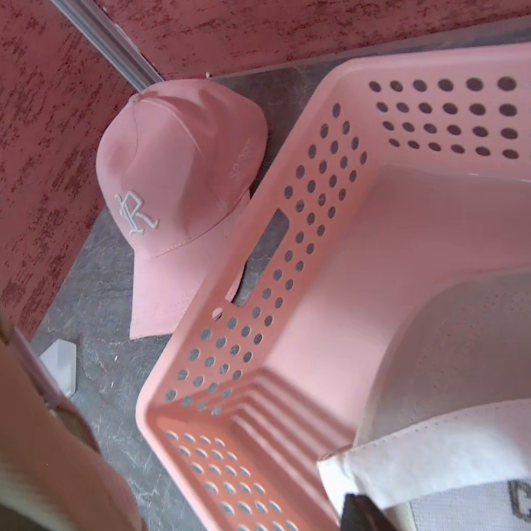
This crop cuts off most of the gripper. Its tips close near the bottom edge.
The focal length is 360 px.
range to the baseball cap at x=182, y=147 (m) = 0.327
range to the pink basket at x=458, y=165 (m) = 0.236
the baseball cap at x=182, y=147 left-right relation to gripper = left
the pink basket L/R of the fingertips = right
